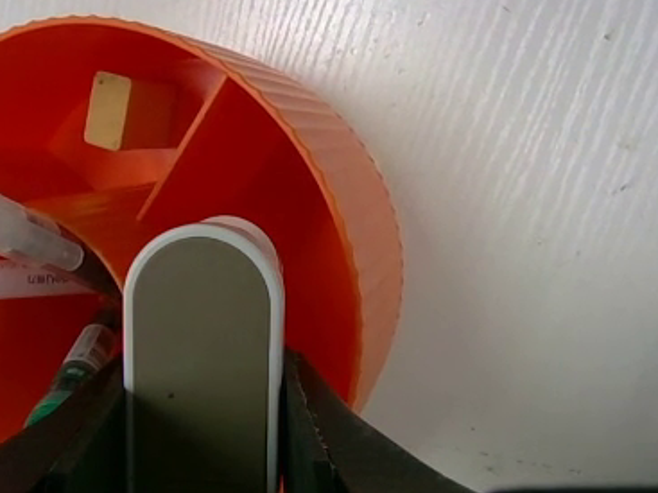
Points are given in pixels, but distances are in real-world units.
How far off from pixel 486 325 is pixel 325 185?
0.114 meters

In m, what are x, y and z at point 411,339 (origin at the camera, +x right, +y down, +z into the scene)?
(0.028, 0.033, 0.254)

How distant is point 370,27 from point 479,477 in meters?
0.160

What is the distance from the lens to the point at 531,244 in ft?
0.785

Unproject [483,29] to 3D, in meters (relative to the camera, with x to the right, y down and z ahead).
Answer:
(0.048, -0.068, 0.233)

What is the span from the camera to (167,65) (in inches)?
8.47

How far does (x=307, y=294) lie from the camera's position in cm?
24.5

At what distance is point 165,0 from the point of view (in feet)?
0.843

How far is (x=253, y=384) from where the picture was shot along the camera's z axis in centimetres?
12.1

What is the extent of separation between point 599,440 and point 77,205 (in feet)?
0.606

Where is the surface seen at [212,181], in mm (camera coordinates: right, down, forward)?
(-30, -17, 181)

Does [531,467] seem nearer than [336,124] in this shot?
No

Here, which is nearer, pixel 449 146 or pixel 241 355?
pixel 241 355

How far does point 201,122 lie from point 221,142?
0.015 meters

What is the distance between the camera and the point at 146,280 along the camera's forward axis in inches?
4.68

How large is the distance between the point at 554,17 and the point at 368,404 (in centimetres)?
14.2

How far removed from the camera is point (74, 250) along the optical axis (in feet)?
0.479

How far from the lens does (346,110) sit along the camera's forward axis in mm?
247

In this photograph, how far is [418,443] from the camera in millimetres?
259

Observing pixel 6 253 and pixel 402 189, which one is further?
pixel 402 189

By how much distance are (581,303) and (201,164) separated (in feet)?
0.446

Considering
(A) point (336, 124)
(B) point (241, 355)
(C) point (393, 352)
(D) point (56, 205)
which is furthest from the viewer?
(C) point (393, 352)

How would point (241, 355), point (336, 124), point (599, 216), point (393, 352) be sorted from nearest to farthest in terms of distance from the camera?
point (241, 355)
point (336, 124)
point (599, 216)
point (393, 352)
